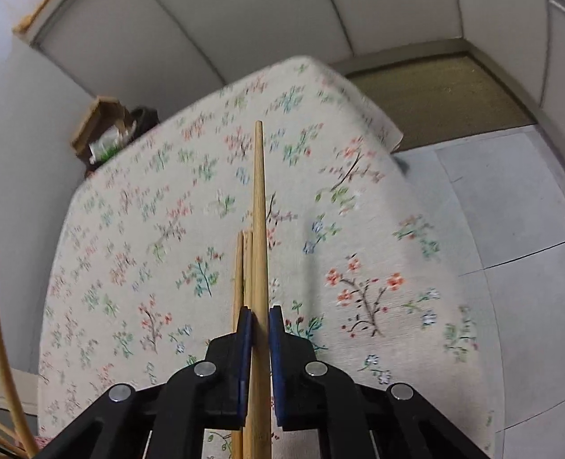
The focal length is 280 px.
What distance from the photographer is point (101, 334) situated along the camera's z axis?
0.27m

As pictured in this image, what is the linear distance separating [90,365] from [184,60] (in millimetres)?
808

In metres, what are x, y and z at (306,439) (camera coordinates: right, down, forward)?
(0.019, 0.137, 0.142)

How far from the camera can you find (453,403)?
117 mm

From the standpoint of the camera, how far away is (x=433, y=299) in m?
0.16

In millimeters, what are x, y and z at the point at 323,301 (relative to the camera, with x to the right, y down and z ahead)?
(29, 51, 188)

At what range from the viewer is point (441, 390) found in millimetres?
125

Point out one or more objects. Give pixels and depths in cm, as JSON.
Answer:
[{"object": "bamboo chopstick", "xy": [259, 222], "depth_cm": 14.9}, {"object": "floral tablecloth", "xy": [377, 244], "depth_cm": 18.9}]

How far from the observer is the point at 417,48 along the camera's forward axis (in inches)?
26.20

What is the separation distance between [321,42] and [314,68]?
48.0 centimetres

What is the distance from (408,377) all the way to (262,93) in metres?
0.35

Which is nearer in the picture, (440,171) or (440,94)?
(440,171)

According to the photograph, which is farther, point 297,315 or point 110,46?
point 110,46

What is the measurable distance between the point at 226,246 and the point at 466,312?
0.680ft

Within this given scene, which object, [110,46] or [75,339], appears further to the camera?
[110,46]

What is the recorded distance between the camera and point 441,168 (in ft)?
1.76

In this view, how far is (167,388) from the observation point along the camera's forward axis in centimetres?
6.4

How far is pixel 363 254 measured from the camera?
0.19 m
